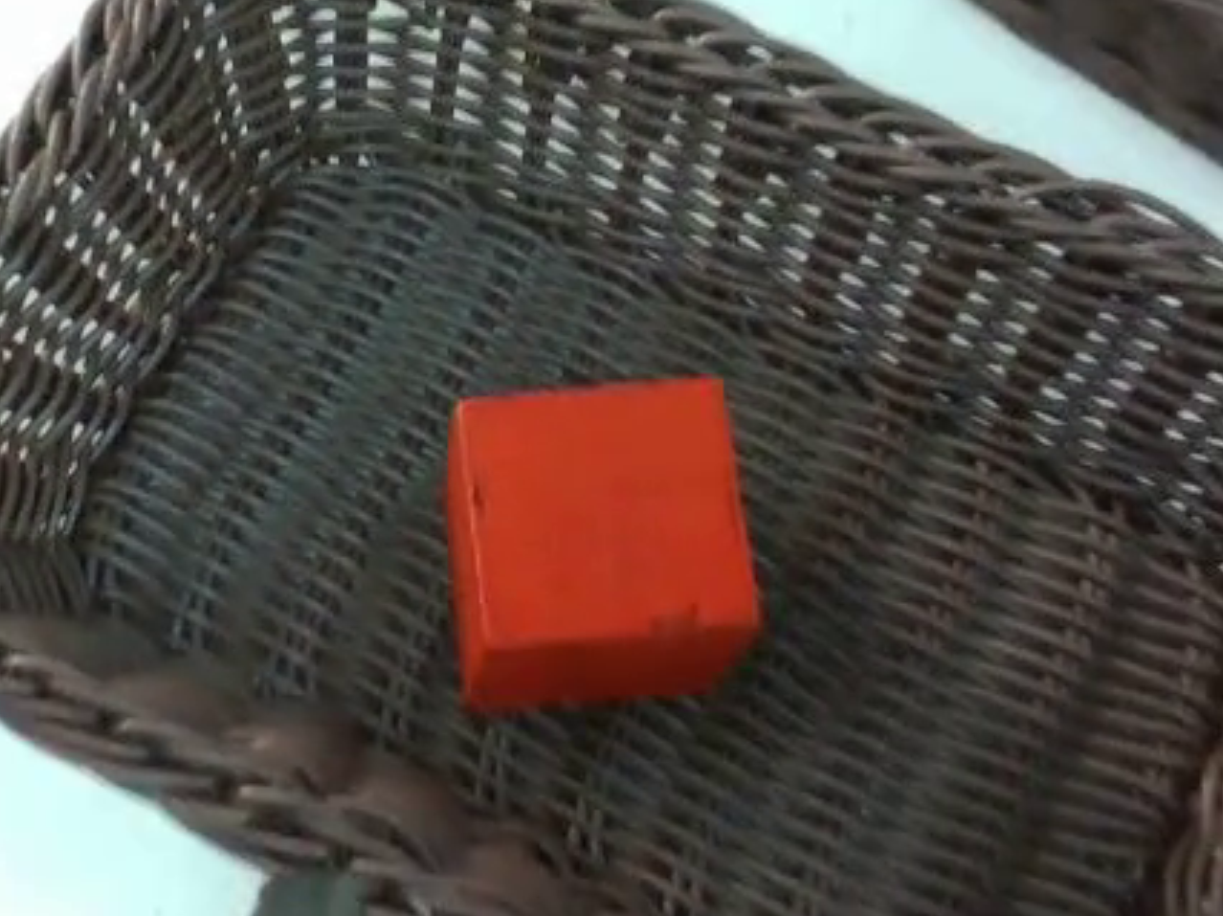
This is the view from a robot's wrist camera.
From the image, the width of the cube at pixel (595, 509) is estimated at 5.3 centimetres.
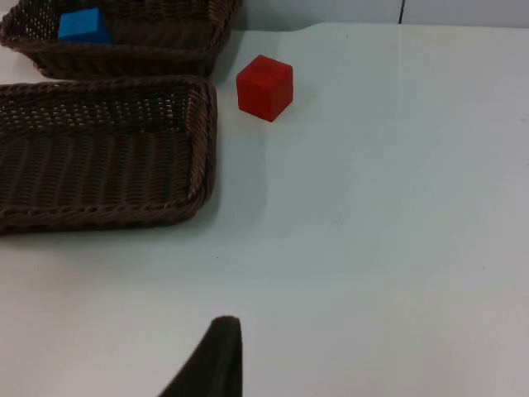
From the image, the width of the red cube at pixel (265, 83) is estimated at 7.3 centimetres.
